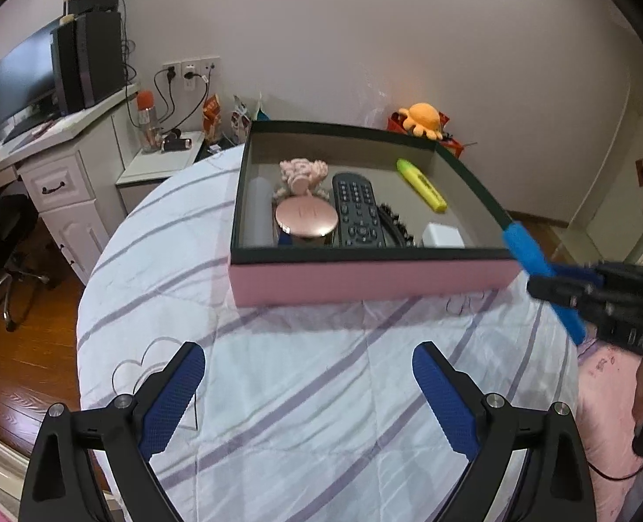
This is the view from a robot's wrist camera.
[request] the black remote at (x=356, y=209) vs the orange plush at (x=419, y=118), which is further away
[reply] orange plush
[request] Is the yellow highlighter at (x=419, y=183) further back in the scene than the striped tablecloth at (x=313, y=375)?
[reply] yes
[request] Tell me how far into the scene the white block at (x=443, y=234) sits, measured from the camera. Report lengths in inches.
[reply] 9.8
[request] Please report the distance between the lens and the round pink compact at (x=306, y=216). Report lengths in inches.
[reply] 7.5
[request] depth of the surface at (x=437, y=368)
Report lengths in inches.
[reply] 3.5
